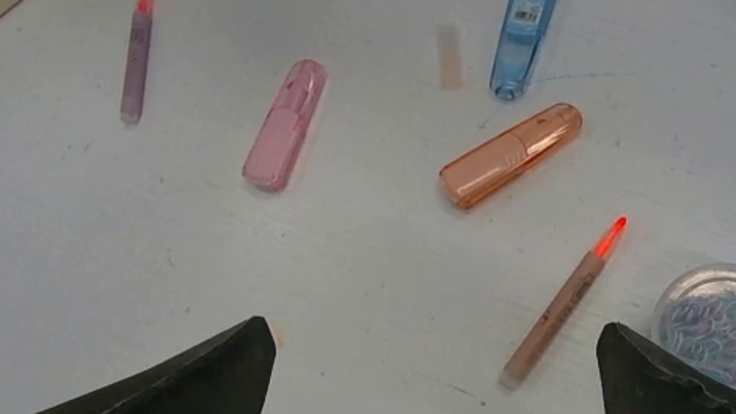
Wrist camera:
open gripper how much for the orange marker seen at (509,157)? Answer in millimetres.
26 millimeters
distance from camera to the jar? Answer in millimetres.
255 millimeters
closest to cam between the pink marker seen at (284,124) and the orange pen?
the orange pen
Actual length of the orange marker seen at (509,157), please. Answer in millimetres.
86 millimeters
